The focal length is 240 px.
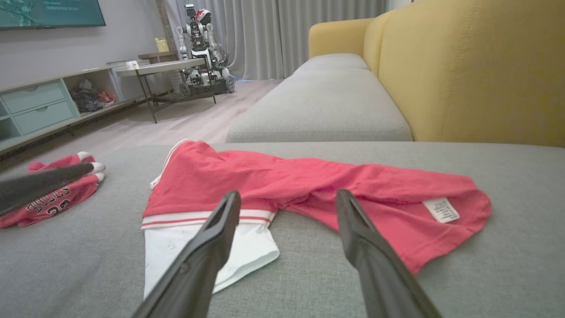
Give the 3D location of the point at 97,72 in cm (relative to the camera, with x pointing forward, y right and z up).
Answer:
(231.6, -178.4, 83.6)

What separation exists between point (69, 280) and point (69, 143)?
226.7cm

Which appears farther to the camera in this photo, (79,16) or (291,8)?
(291,8)

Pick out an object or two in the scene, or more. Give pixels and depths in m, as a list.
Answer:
- red garment [288,181]: 0.280 m
- mustard-yellow backrest [481,66]: 0.480 m
- long sofa [322,105]: 0.771 m
- wall-hung screen [34,6]: 1.887 m
- slim-legged side table [163,68]: 2.120 m
- low media cabinet [39,106]: 1.726 m

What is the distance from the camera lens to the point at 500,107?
0.50 m

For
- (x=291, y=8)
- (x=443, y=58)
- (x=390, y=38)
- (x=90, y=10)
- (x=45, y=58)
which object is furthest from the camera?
(x=291, y=8)

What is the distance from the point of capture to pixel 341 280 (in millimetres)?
202

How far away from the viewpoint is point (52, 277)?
24.2 cm

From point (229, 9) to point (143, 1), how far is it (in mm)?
1155

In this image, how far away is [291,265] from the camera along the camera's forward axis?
220mm

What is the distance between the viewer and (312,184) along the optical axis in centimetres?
26.5

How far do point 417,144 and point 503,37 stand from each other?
27.4 centimetres

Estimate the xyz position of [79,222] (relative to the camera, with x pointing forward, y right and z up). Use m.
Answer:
(0.319, -0.283, -0.087)

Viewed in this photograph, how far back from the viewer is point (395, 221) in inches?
9.14

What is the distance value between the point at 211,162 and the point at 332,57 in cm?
222.8

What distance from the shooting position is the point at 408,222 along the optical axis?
0.23m

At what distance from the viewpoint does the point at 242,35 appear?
3767mm

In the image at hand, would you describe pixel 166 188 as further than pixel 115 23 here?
No
